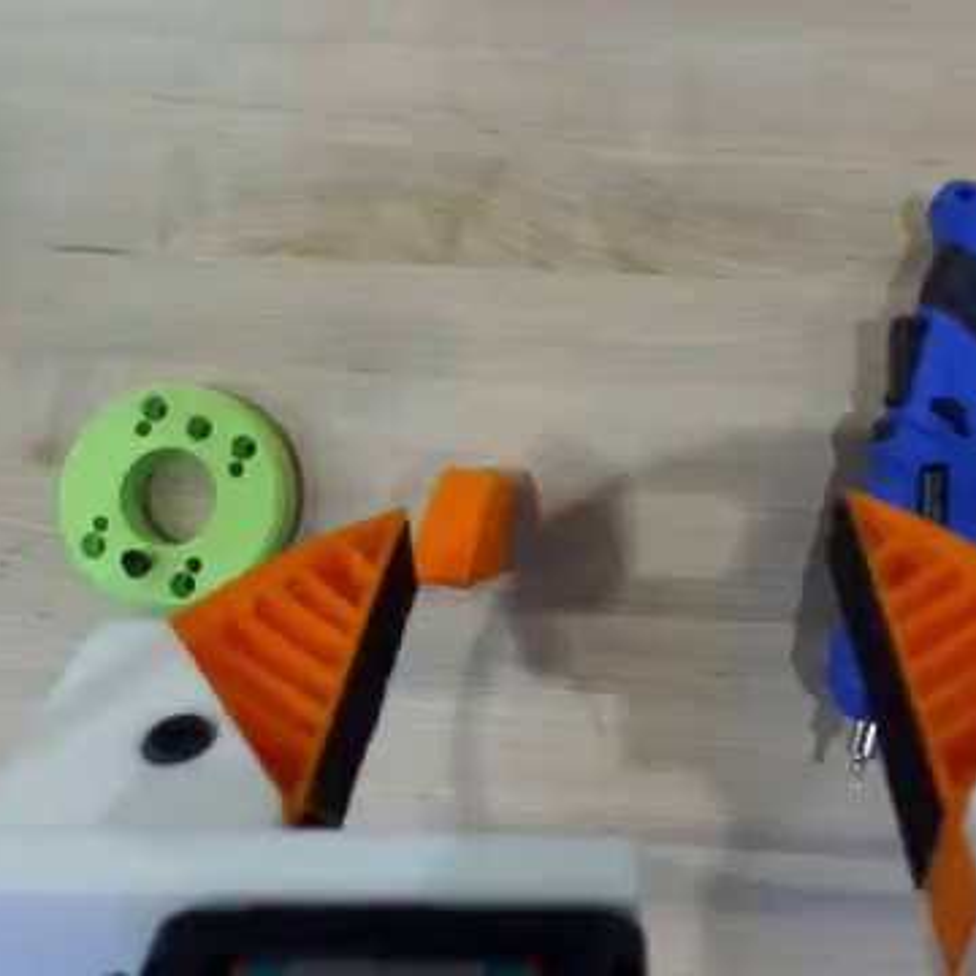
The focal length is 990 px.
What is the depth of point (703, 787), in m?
0.390
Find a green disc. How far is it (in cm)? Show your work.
Location: (155, 570)
Endpoints: (71, 549), (277, 428)
Span in the image = sqrt((277 - 71)^2 + (549 - 428)^2) = 239 px
True span ≈ 9.1 cm
Depth = focal length * true span / span in the image = 990 * 9.1 / 239 = 37.7 cm
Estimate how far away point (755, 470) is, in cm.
39.7
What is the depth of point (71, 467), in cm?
38.4
